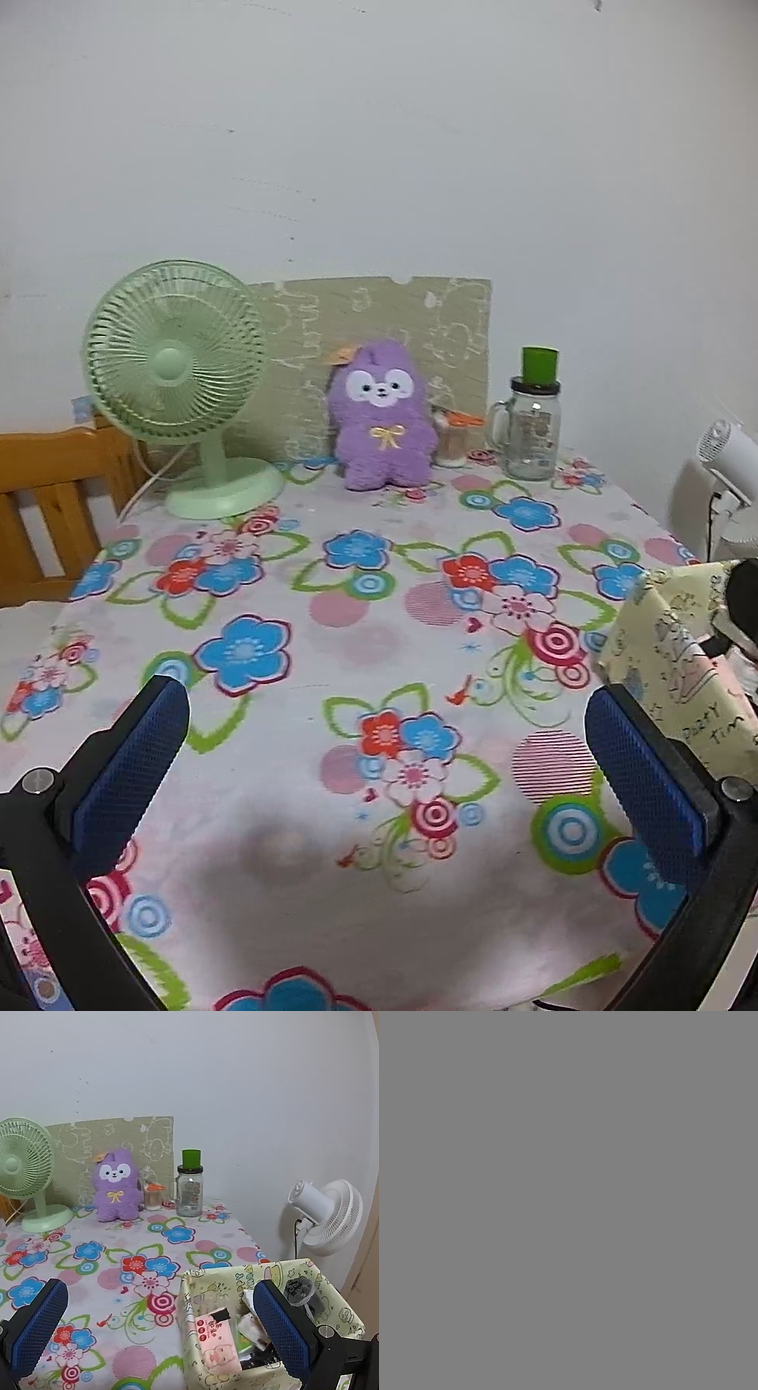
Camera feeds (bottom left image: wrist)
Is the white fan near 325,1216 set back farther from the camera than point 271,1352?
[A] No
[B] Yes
[B]
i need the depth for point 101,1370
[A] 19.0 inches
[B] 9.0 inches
[B]
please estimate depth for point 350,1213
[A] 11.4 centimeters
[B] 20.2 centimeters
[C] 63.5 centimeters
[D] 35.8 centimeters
[C]
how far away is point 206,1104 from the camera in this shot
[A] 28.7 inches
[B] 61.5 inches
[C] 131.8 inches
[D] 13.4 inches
[A]
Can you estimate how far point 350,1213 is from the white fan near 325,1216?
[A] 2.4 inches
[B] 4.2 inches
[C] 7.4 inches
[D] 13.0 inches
[B]
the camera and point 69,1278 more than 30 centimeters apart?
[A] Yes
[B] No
[A]
